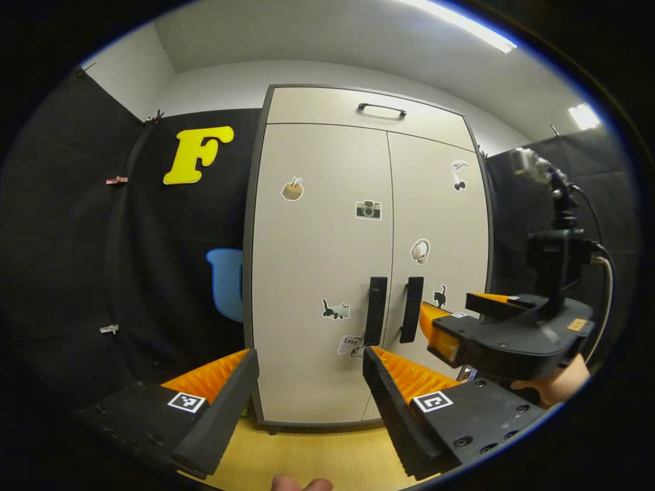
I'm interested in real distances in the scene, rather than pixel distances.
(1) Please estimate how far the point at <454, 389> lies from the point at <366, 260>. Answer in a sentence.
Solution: My estimate is 33.5 centimeters.
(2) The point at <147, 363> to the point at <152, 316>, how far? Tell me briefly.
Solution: Somewhere around 34.5 centimeters.
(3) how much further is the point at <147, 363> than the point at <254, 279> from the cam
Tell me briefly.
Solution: by 26.3 centimeters
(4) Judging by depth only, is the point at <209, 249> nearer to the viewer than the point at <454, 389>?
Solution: No
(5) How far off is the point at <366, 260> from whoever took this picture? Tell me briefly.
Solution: Roughly 40.1 centimeters.
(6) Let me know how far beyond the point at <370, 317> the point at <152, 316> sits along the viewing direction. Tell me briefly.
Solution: 31.1 centimeters behind.
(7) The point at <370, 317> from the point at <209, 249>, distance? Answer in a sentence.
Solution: That's roughly 65.3 centimeters.
